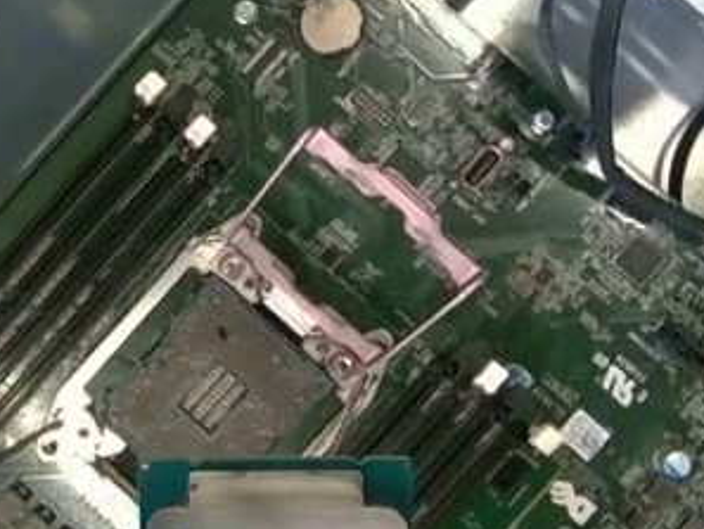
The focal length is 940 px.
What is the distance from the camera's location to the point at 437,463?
30.0 cm

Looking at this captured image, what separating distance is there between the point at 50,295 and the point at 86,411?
0.126 ft

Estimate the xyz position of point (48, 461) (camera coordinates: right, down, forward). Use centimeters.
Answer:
(-9.6, 6.3, 29.1)

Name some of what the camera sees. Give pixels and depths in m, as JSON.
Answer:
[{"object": "cover", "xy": [425, 226], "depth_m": 0.276}]

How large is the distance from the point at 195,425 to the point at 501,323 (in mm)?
101

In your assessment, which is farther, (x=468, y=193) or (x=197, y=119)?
(x=468, y=193)

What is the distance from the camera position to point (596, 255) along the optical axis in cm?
31.0

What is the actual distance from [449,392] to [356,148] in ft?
0.268

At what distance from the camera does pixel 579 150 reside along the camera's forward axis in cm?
30.9

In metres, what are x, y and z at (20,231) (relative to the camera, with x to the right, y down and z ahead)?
(-0.107, -0.011, 0.293)

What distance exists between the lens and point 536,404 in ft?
0.988

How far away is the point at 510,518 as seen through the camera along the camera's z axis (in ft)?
0.992

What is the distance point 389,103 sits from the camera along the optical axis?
30.4 centimetres

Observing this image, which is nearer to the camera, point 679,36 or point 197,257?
point 197,257

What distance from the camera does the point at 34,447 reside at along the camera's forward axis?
0.291 meters

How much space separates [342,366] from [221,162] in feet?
0.241

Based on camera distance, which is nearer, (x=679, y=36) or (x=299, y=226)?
(x=299, y=226)

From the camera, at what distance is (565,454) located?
0.307m
